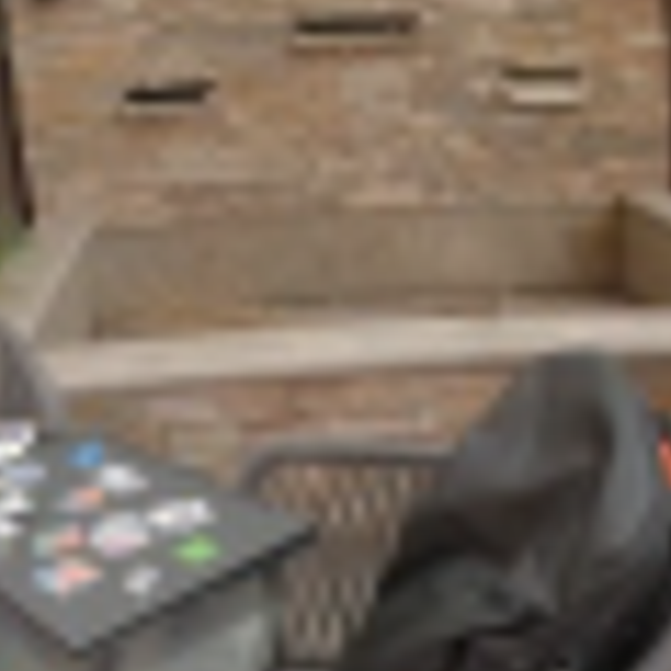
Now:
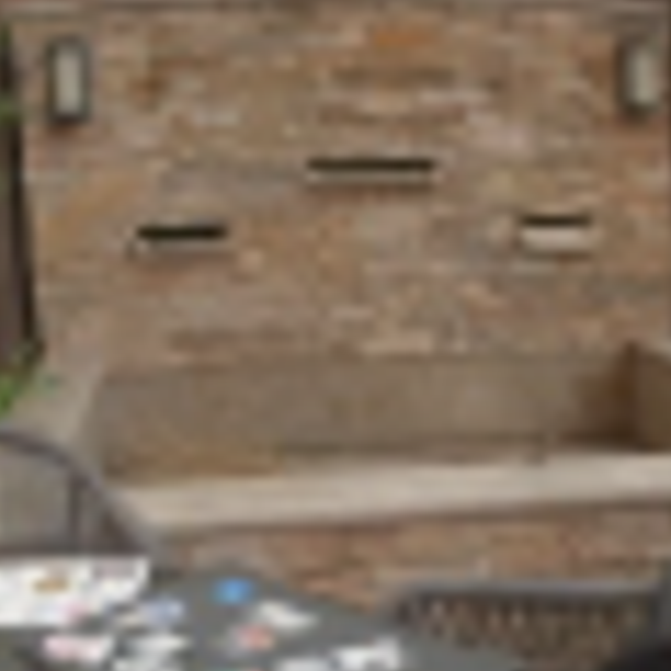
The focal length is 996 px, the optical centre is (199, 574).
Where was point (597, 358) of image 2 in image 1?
[586, 211]
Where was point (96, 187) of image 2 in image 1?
[80, 53]
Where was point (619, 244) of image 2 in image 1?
[608, 99]
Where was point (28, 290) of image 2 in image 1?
[17, 154]
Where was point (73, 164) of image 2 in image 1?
[57, 32]
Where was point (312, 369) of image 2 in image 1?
[299, 222]
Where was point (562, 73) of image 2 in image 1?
out of view
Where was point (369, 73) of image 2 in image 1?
out of view
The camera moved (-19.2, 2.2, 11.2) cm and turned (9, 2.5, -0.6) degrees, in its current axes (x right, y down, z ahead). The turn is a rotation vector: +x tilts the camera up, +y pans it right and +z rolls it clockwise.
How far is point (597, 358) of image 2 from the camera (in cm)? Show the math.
Same point in image 1: (586, 211)
Lens distortion: too large to triangulate
Depth by eye: about 360.7 cm
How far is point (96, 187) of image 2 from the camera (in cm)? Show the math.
Same point in image 1: (80, 53)
Lens distortion: too large to triangulate
Depth by eye: about 334.9 cm
